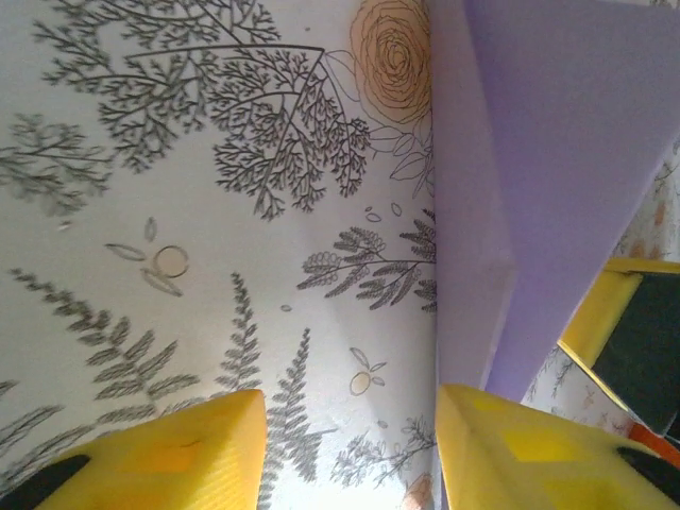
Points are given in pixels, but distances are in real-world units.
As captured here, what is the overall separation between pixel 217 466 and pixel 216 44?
0.086 m

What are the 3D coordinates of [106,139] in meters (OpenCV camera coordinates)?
(-0.048, -0.023, 0.082)

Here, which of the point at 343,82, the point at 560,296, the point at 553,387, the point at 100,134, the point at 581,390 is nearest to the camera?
the point at 100,134

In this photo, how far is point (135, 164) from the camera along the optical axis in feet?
0.283

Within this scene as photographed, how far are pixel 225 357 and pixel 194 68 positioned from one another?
69 mm

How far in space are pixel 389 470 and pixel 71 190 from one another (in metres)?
0.135

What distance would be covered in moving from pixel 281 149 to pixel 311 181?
0.012m

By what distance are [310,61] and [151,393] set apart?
0.300ft

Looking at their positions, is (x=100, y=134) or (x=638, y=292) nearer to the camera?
(x=100, y=134)

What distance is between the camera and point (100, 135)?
3.21 inches

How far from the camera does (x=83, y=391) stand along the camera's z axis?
86 mm

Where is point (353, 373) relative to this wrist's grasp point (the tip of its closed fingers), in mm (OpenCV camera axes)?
(1, 4, 39)

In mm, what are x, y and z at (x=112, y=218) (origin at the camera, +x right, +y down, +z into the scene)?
(-48, -8, 85)

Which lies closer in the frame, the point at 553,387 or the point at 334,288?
the point at 334,288

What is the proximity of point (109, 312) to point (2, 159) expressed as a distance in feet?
0.112

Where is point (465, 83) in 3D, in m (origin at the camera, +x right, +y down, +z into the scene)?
(0.040, -0.056, 0.134)

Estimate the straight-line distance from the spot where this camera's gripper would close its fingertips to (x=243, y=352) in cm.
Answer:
3.3

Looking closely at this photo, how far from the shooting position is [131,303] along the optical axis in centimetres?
8.9

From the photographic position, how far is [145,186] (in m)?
0.088

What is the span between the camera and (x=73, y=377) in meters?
0.084

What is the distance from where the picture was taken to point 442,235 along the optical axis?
14.7 cm

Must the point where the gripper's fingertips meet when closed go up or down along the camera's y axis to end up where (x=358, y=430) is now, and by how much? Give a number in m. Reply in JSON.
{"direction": "down", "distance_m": 0.024}

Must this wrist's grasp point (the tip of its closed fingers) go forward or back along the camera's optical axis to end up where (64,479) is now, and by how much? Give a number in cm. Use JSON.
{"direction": "back", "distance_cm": 3.5}

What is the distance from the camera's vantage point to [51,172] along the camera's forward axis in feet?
0.254

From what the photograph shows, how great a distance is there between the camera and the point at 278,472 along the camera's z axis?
0.120 meters

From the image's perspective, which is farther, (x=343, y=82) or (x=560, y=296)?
(x=560, y=296)

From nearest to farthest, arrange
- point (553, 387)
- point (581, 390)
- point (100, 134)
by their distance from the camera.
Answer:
point (100, 134) < point (553, 387) < point (581, 390)
